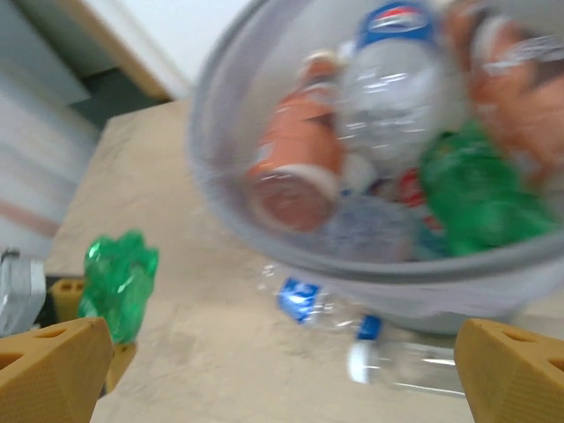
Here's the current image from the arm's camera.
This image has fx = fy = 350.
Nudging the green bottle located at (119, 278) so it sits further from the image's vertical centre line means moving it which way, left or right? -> left
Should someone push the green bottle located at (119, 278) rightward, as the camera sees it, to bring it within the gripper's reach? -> yes
